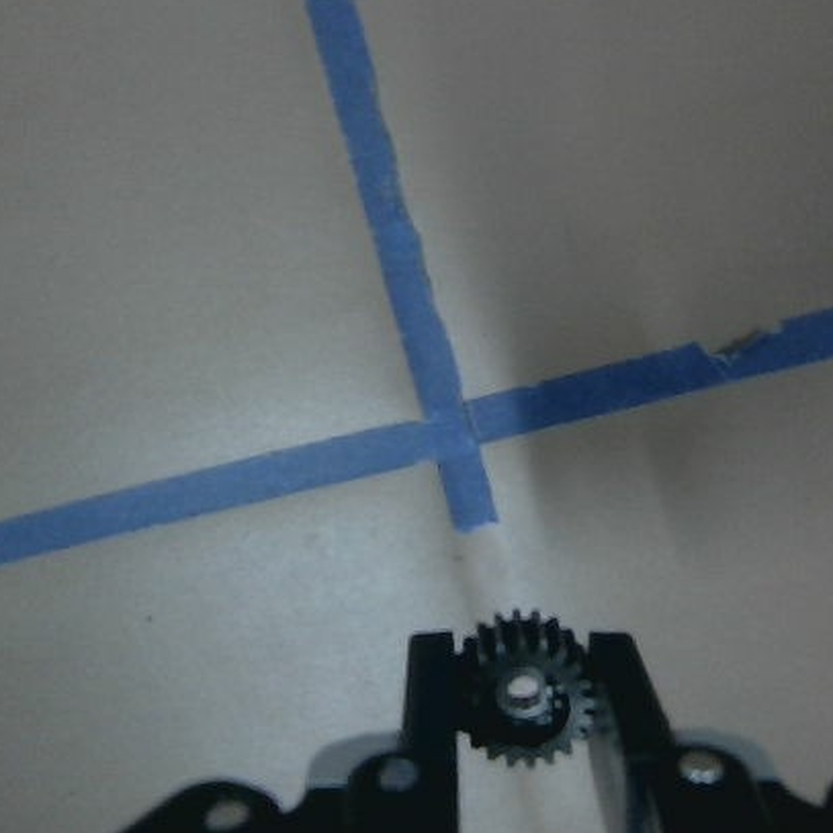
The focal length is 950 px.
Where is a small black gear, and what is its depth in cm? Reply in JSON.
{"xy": [531, 703], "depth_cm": 15.1}
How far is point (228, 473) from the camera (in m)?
0.210
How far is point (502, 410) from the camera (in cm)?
20.2
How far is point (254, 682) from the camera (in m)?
0.218
